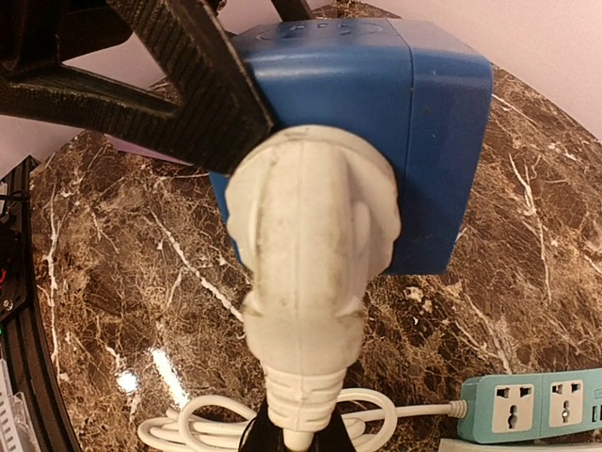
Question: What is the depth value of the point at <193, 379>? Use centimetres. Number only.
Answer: 23.3

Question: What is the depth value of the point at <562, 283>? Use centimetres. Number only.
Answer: 22.2

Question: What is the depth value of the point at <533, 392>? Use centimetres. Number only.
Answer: 16.1

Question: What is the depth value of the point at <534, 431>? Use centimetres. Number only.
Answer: 14.6

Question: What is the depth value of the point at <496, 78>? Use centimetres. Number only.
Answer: 36.9

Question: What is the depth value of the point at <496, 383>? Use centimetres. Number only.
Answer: 17.3

